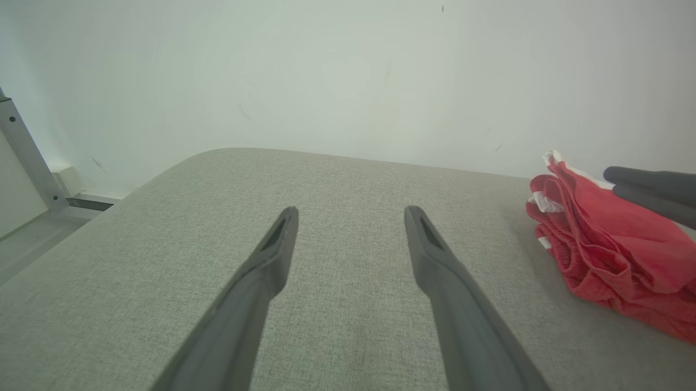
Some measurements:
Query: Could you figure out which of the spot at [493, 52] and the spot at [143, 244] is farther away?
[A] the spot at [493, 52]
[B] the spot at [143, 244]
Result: A
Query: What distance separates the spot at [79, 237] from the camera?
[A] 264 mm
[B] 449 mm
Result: A
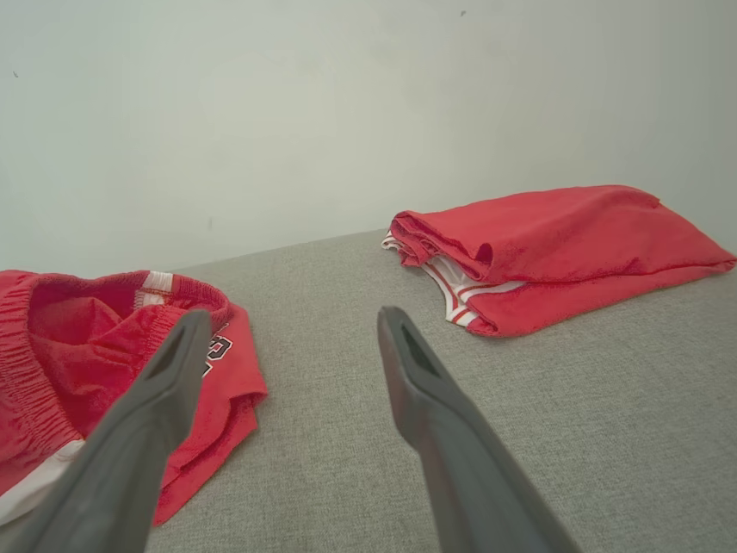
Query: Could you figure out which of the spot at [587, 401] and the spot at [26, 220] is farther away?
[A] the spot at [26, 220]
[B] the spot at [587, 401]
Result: A
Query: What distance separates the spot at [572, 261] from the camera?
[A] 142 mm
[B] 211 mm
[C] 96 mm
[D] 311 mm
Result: D
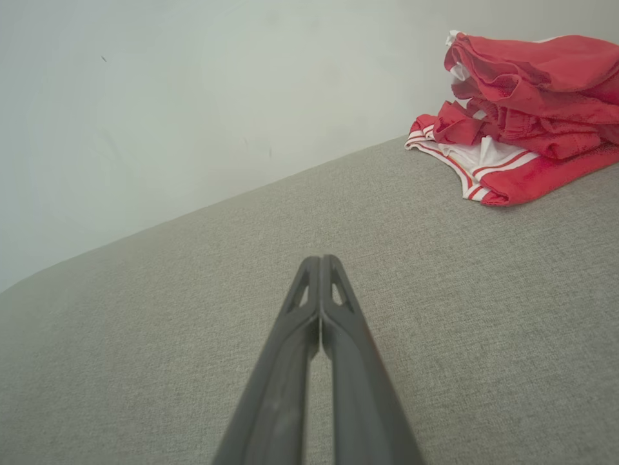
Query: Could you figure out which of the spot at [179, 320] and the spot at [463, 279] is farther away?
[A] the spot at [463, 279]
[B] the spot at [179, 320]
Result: B
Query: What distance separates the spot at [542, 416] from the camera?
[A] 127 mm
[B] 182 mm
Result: A
